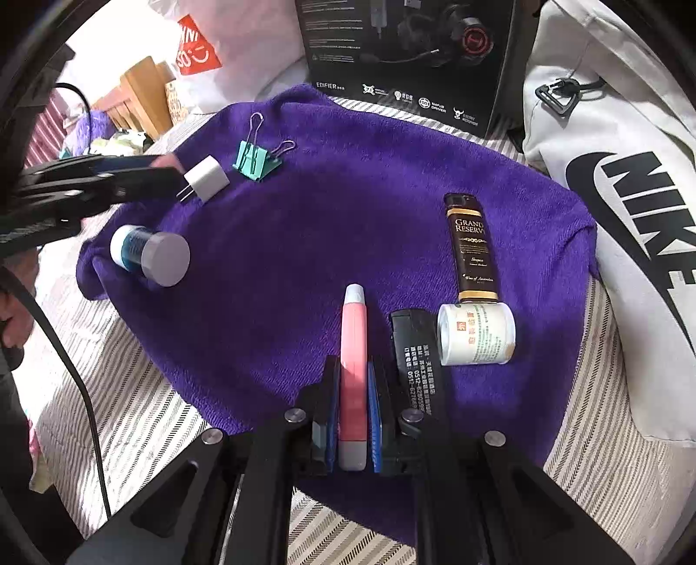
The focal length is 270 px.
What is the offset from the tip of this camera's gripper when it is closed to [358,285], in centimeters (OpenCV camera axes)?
(0.1, -4.2, 0.7)

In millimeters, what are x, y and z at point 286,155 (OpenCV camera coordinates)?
(-57, -118, 199)

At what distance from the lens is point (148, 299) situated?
5.92 inches

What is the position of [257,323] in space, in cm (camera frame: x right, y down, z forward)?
(-5.4, 1.6, 14.3)

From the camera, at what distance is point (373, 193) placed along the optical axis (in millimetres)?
172

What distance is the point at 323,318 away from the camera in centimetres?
14.1

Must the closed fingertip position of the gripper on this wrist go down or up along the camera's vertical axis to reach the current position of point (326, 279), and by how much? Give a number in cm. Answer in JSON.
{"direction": "up", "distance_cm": 4.5}

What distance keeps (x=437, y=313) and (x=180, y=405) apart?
0.533ft

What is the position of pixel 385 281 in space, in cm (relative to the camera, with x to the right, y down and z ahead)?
(1.7, -0.8, 14.6)

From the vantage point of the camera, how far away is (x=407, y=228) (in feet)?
0.520

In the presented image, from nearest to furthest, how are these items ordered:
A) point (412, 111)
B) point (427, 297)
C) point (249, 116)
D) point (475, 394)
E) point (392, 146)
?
point (475, 394) < point (427, 297) < point (392, 146) < point (249, 116) < point (412, 111)

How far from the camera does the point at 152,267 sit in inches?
5.23

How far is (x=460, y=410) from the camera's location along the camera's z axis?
0.376 feet

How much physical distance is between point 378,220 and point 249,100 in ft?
0.858

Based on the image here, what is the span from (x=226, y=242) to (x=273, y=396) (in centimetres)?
10.9

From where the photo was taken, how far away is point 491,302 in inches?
4.93

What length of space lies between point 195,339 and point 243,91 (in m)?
0.291

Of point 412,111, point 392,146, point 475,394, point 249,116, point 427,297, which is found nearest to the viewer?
point 475,394

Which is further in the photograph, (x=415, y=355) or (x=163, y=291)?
(x=163, y=291)

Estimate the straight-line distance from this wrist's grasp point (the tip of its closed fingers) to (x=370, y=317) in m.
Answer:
0.028

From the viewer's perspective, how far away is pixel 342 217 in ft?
0.545

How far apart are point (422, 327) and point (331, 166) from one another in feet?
0.457

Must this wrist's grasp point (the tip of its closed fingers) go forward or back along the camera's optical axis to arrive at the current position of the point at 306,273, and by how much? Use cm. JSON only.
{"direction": "forward", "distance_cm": 2.3}

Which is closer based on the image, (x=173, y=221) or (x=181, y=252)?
(x=181, y=252)

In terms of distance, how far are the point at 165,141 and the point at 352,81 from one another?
28.7 cm

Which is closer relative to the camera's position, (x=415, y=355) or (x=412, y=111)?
(x=415, y=355)

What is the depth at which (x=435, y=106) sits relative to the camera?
0.660ft
